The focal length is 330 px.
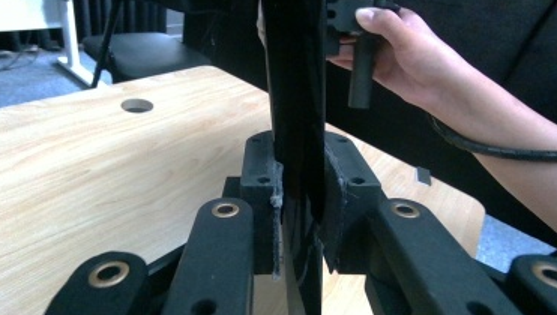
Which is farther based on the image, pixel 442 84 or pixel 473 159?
pixel 473 159

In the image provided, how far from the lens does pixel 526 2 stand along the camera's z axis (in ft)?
3.213

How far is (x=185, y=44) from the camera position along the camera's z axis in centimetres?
131.2

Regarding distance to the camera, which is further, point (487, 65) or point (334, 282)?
point (487, 65)

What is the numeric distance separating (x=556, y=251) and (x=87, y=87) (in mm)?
2135

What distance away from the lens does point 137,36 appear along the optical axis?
1.214 meters

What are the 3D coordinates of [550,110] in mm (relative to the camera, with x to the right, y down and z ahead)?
(834, -146, 1025)

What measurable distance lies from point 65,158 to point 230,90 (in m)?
0.332

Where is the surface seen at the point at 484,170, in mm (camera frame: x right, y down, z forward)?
(730, 45, 1183)

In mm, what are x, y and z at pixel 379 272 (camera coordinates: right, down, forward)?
(23, 26, 75)

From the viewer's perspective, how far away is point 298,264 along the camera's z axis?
3.90 inches

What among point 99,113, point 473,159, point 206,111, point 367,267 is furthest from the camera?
point 473,159

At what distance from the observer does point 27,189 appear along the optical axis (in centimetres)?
33.2

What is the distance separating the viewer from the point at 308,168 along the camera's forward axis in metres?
0.089

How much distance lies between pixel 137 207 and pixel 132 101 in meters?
0.248

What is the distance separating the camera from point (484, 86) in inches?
12.09

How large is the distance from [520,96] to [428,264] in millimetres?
1257

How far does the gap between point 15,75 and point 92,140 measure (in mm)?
1659

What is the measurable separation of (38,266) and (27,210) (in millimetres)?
72

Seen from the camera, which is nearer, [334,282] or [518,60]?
[334,282]

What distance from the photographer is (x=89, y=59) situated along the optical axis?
1814 mm

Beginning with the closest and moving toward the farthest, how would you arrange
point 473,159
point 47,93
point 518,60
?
point 518,60, point 473,159, point 47,93

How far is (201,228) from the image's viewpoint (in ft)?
0.217
